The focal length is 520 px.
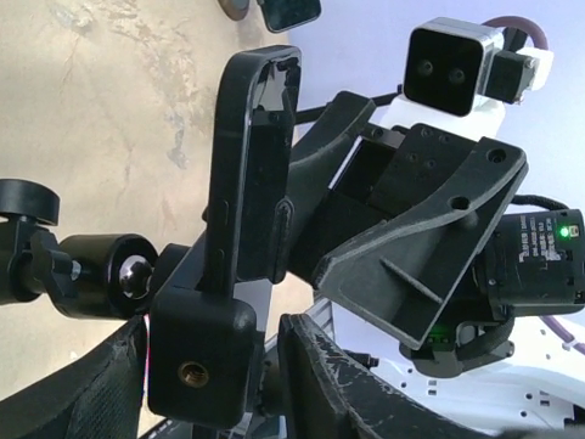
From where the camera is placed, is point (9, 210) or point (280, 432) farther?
point (280, 432)

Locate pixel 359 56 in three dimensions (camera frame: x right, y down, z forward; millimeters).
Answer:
(105, -262, 860)

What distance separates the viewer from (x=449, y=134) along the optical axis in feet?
0.861

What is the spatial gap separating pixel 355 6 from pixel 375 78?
11.9 cm

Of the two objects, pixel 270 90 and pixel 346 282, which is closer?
pixel 270 90

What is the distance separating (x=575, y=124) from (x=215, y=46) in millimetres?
512

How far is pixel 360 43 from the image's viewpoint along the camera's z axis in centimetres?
85.7

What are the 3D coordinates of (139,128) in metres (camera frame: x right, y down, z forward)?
(-0.142, -0.084, 0.474)

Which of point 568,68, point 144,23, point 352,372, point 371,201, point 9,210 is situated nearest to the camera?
point 352,372

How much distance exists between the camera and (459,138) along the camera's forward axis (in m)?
0.259

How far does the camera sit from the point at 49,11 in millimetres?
382

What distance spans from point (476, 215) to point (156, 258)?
130 millimetres

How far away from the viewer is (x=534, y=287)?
0.303 m

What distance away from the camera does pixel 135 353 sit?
12.3cm

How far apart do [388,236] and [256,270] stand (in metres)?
0.078

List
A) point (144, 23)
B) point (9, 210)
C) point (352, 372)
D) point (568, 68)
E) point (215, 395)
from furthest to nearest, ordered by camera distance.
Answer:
point (568, 68) → point (144, 23) → point (9, 210) → point (215, 395) → point (352, 372)

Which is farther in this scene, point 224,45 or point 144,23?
point 224,45

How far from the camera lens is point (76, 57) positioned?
0.405 metres

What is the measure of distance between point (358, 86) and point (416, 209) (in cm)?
69.5

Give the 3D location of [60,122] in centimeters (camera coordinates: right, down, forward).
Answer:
(-17.7, -7.4, 38.5)

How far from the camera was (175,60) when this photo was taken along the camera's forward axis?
0.539 metres

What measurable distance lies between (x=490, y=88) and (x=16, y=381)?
0.340 meters

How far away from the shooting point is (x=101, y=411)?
0.096m
